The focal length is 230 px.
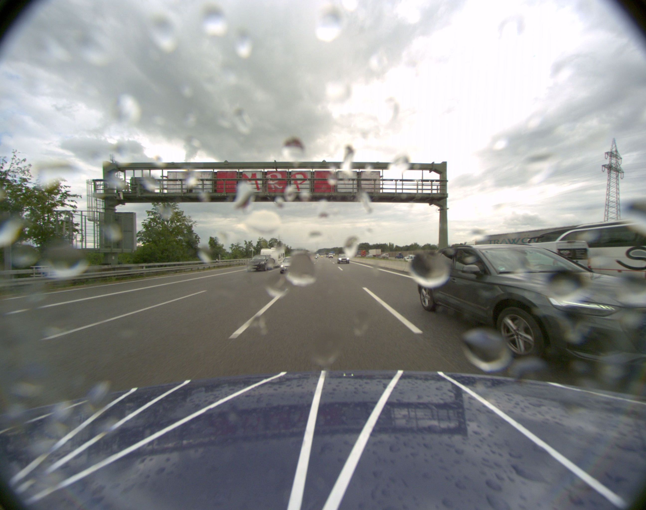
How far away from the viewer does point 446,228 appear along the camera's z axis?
55.2ft

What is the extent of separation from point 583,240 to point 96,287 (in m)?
28.2

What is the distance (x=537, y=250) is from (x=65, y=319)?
2240 centimetres

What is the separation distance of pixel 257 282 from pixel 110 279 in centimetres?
1056

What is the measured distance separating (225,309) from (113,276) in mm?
14121

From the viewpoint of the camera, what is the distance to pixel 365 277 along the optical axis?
1562cm

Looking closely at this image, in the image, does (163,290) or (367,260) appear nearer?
(163,290)

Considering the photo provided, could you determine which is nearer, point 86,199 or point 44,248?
point 86,199

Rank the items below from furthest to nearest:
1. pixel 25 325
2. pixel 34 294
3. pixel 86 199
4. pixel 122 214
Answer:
pixel 122 214 > pixel 86 199 > pixel 34 294 > pixel 25 325

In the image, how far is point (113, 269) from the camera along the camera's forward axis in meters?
16.1

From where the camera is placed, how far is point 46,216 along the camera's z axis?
24286 mm

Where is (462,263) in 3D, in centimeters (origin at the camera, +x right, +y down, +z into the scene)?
(421, 17, 692)

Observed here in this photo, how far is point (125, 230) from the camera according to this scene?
17734mm

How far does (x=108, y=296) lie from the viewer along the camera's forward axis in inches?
395

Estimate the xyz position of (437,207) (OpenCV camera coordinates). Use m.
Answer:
(8.55, -3.77, 17.12)

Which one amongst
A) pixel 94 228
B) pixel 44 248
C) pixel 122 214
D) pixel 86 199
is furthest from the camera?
pixel 44 248

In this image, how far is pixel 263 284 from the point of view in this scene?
42.8 ft

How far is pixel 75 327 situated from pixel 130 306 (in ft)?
8.43

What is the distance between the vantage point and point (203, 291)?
11162 millimetres

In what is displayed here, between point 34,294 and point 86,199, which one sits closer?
point 34,294

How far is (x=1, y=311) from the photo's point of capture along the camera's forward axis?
781cm

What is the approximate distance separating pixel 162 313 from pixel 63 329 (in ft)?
6.58

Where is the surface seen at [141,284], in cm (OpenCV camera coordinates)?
(-1209, 174, 1496)
